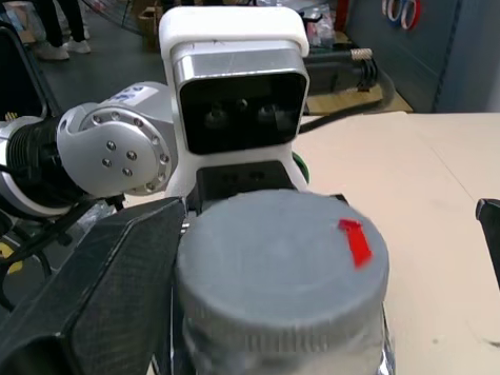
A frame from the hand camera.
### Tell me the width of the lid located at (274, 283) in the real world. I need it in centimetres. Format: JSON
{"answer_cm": 4.3}

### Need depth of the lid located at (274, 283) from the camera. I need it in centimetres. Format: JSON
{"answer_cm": 8.0}

